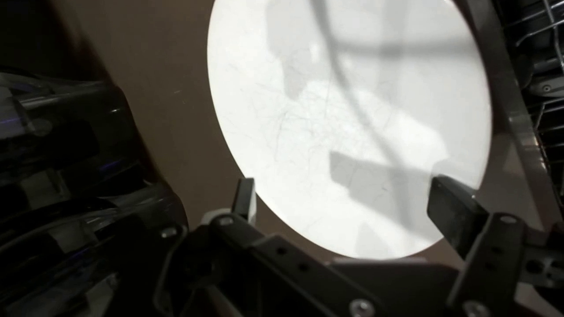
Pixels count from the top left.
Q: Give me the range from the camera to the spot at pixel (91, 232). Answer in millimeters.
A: The depth is 437mm.
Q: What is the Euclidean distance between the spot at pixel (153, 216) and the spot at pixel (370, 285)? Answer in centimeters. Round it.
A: Somewhere around 46cm.
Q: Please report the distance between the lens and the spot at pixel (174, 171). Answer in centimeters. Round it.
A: About 48cm.
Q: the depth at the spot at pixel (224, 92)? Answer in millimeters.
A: Roughly 259mm.
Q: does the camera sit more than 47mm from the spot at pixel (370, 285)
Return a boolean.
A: True
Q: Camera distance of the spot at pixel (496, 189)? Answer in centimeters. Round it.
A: It's roughly 18cm from the lens.
